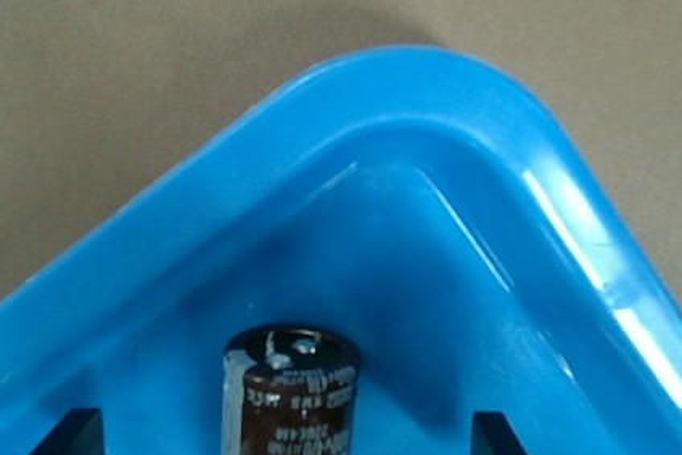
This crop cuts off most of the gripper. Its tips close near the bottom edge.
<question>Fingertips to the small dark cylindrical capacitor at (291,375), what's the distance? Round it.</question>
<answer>My estimate: 0.05 metres.</answer>
